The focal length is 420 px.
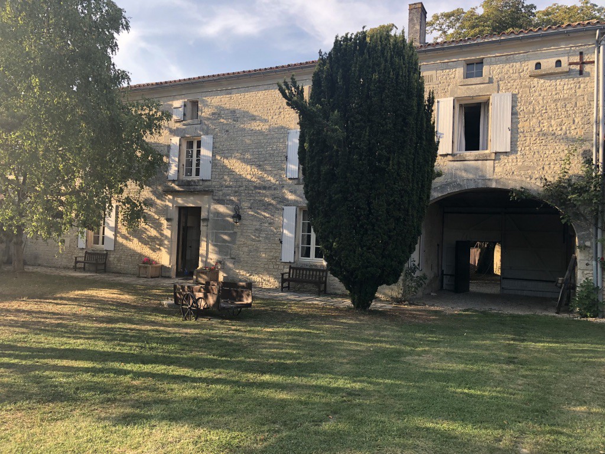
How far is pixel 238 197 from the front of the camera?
11.4m

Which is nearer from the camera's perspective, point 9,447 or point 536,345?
point 9,447

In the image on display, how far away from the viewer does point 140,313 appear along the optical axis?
22.7 ft

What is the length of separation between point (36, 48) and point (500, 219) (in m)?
12.5

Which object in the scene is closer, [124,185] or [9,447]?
[9,447]

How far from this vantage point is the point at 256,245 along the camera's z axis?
11.1 meters

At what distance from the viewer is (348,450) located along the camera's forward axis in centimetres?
263

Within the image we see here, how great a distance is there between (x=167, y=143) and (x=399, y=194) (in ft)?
26.1

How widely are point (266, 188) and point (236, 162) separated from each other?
120 centimetres

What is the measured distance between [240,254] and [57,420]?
330 inches

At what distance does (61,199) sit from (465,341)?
8.07 metres

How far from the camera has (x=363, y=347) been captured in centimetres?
528

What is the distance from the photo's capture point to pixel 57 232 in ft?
24.7

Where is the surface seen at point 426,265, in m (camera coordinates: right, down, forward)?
(3.29, 1.03, 11.24)

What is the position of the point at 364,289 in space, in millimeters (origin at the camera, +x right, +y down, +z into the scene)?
(1115, 1125, 7629)

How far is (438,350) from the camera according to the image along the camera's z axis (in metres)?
5.27

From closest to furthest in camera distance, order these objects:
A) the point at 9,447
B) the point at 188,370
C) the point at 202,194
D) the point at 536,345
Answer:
the point at 9,447
the point at 188,370
the point at 536,345
the point at 202,194

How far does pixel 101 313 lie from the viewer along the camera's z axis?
693 centimetres

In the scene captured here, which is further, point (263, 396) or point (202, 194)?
point (202, 194)

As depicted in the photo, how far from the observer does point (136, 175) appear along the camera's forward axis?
991 centimetres

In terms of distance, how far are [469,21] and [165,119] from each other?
12.7 m

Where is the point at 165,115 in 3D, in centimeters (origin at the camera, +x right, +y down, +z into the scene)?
(-326, -265, 1006)

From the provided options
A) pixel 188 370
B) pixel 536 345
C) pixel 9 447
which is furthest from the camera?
pixel 536 345
